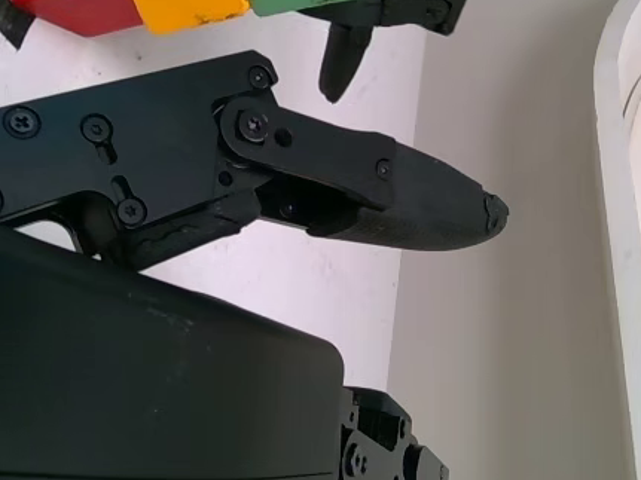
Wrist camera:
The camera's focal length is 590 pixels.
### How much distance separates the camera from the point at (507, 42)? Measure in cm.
94.6 cm

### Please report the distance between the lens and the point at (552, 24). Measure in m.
0.930 m

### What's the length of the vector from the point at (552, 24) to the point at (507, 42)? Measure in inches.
2.9 in

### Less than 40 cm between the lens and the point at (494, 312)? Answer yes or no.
no

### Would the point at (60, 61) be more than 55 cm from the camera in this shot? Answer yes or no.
no

